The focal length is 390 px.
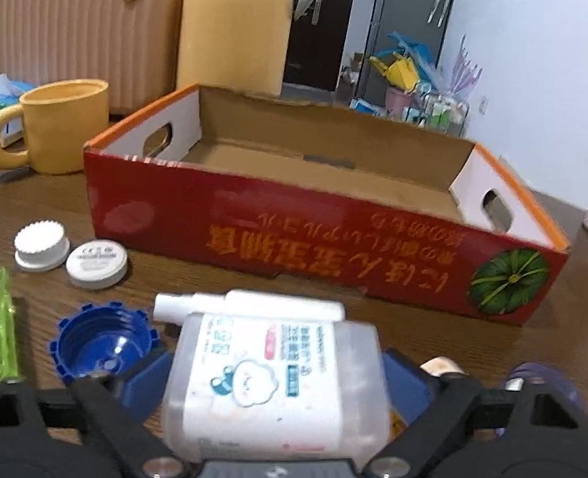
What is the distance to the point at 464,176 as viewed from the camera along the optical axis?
16.20 inches

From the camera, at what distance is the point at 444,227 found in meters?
0.215

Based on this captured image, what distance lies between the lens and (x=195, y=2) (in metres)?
0.391

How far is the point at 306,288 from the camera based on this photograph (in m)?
0.252

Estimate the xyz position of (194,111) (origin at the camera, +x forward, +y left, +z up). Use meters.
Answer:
(0.407, 0.109, 0.144)

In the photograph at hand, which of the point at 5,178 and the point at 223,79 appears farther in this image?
the point at 223,79

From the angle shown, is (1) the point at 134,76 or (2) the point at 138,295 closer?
(2) the point at 138,295

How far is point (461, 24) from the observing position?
2.106 m

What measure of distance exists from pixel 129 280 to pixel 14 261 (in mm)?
93

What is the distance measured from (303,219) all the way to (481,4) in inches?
90.51

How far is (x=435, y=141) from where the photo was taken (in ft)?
1.353

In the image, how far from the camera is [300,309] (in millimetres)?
194

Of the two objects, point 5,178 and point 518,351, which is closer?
point 518,351

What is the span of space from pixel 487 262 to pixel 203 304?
0.175m

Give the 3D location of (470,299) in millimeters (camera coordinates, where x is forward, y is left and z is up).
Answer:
(245, -122, -40)

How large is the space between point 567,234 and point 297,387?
48.4 centimetres

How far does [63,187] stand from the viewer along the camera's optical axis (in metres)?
0.314

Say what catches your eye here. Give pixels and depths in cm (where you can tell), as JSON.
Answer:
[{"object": "red box", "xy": [317, 246], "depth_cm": 23.4}, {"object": "dark blue cap", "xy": [102, 345], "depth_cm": 17.7}, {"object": "clear spray bottle", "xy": [271, 387]}]
